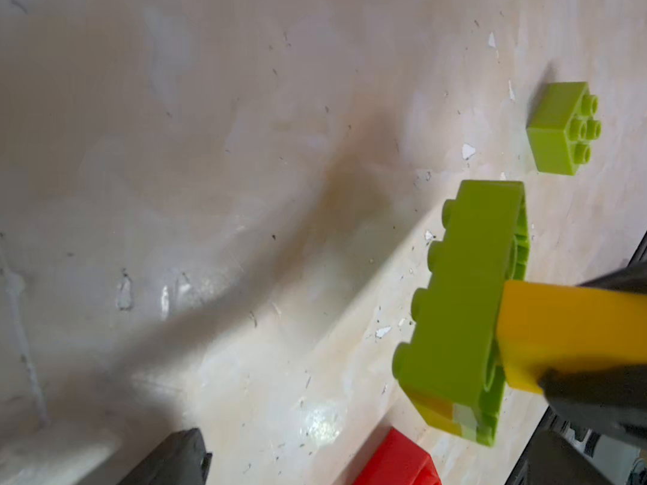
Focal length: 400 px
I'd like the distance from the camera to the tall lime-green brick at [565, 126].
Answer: 19.2 cm
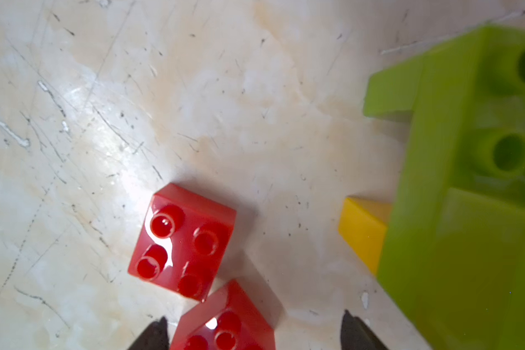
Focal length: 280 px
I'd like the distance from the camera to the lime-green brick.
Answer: 4.8 cm
